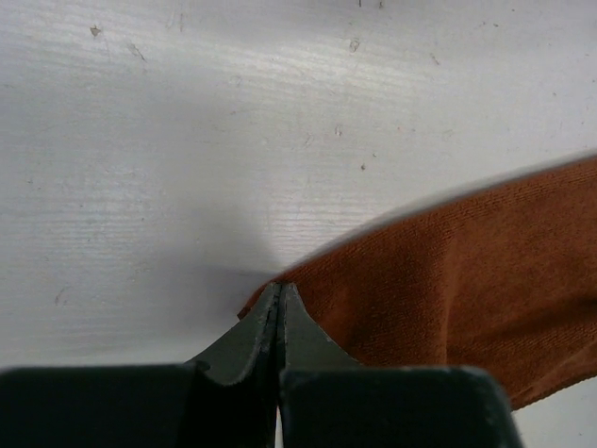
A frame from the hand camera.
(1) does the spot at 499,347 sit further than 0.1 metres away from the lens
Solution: Yes.
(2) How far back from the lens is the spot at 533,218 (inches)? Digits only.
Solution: 6.9
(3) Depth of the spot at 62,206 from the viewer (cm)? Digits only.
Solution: 12.5
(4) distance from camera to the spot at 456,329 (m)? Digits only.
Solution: 0.184
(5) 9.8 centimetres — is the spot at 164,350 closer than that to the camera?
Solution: No.
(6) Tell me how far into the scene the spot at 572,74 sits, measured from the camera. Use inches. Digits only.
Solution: 6.3
